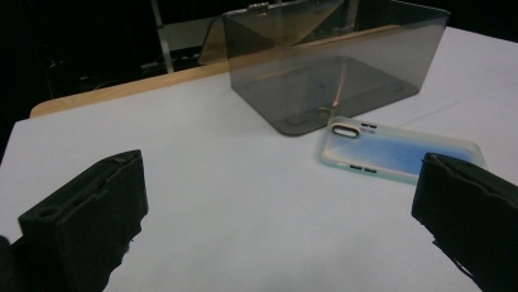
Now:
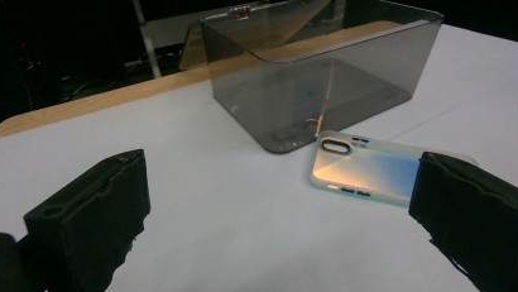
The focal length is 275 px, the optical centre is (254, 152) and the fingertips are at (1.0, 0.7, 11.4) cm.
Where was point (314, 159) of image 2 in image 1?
[324, 142]
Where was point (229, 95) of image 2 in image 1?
[246, 86]
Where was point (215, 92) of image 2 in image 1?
[233, 83]
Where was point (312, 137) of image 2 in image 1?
[324, 122]
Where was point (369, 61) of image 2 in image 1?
[379, 58]
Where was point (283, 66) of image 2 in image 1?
[299, 61]
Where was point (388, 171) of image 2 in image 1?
[394, 153]
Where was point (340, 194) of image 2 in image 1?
[348, 170]
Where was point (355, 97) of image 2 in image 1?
[365, 88]
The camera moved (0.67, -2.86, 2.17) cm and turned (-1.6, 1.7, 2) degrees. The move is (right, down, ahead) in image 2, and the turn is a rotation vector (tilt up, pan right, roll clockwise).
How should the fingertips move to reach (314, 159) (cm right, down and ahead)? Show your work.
Match in image 1: (324, 142)
Lens distortion: small
With the camera's turn undone = (324, 142) rotated by (1.6, -1.7, -2) degrees = (315, 132)
Parallax in y = 132 - 159 = -27 px
Pixels from centre = 132 - 152 = -20 px
Depth = (focal length * move down - pixels from centre * move ahead) / parallax = (275 * (-2.86) - (-20) * 2.17) / (-27) = (-786.5 - (-43.4)) / (-27) = -743.1 / (-27) = 27.5 cm
Right of the camera = (x - centre x) * depth / focal length = (314 - 254) * 27.5 / 275 = 6.0 cm
Down from the camera = (y - centre y) * depth / focal length = (159 - 152) * 27.5 / 275 = 0.7 cm
From the fingertips = (right, down, depth) - fingertips = (6.0, 0.7, 27.5) - (1.0, 0.7, 11.4) = (5.0, 0.0, 16.1) cm
Between the fingers? no
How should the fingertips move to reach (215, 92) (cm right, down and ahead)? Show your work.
Match in image 1: (233, 83)
Lens distortion: small
With the camera's turn undone = (233, 83) rotated by (1.6, -1.7, -2) degrees = (222, 75)
Parallax in y = 75 - 92 = -17 px
Pixels from centre = 75 - 152 = -77 px
Depth = (focal length * move down - pixels from centre * move ahead) / parallax = (275 * (-2.86) - (-77) * 2.17) / (-17) = (-786.5 - (-167.09)) / (-17) = -619.41 / (-17) = 36.4 cm
Right of the camera: about -5.1 cm
Down from the camera: about -7.8 cm
From the fingertips = (right, down, depth) - fingertips = (-5.1, -7.8, 36.4) - (1.0, 0.7, 11.4) = (-6.1, -8.5, 25.0) cm
Between the fingers? no
